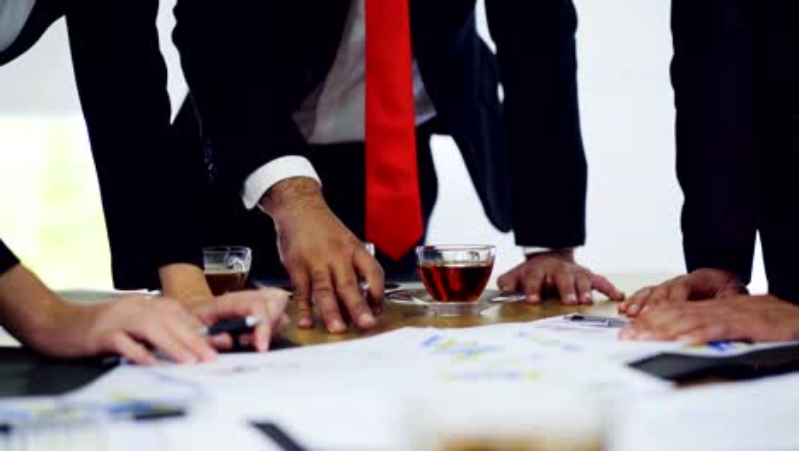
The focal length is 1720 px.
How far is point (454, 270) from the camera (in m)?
1.830
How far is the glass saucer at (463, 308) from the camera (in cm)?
186.7
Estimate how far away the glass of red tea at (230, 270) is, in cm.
193.5
